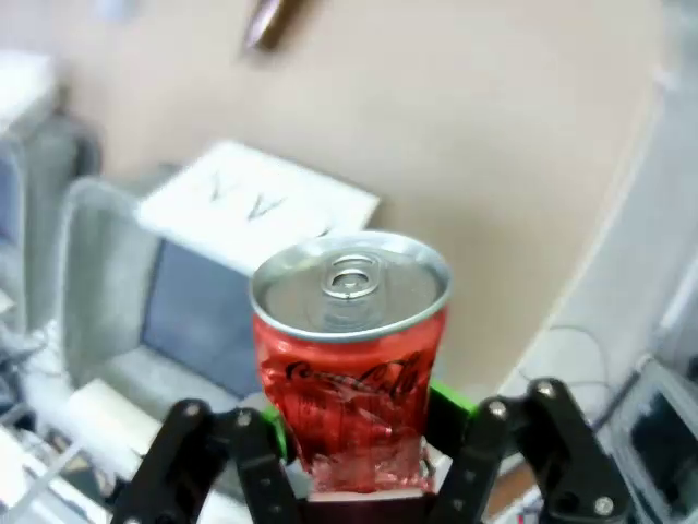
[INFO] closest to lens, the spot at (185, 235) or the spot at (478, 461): The spot at (478, 461)
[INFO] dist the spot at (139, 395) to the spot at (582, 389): 54.0 inches
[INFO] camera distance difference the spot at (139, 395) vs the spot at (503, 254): 1.8 inches
